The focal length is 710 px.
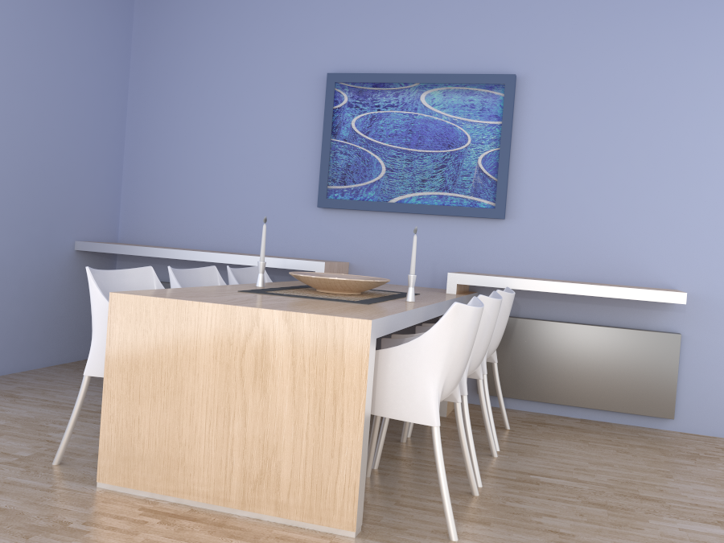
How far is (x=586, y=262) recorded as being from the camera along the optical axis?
4.35 meters

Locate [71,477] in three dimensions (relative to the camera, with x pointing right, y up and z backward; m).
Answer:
(-1.10, -0.78, -2.74)

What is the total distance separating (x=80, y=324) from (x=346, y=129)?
2305 mm

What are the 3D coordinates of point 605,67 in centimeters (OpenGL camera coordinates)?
(149, 124, -430)

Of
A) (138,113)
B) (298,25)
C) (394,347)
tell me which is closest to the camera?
(394,347)

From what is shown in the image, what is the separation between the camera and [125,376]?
103 inches

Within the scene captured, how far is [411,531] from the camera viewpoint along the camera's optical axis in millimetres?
2439

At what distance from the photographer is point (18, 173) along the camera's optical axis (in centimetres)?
440

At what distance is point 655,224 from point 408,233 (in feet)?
5.01

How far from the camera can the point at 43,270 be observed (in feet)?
15.3

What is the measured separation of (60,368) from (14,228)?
978 mm

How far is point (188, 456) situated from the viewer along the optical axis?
2.54m

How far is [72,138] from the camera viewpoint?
482cm

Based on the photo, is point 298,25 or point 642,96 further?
point 298,25

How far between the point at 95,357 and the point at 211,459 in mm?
694

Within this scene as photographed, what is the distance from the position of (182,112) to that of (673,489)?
3.99 meters

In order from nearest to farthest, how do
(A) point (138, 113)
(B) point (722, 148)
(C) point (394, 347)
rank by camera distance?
(C) point (394, 347)
(B) point (722, 148)
(A) point (138, 113)

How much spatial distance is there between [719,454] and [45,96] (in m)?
4.49

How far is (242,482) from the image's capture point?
247 cm

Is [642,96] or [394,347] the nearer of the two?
[394,347]

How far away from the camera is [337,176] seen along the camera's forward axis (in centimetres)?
476

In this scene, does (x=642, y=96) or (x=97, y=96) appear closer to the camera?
(x=642, y=96)

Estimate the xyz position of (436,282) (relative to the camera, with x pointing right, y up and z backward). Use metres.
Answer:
(0.49, -0.07, -4.63)
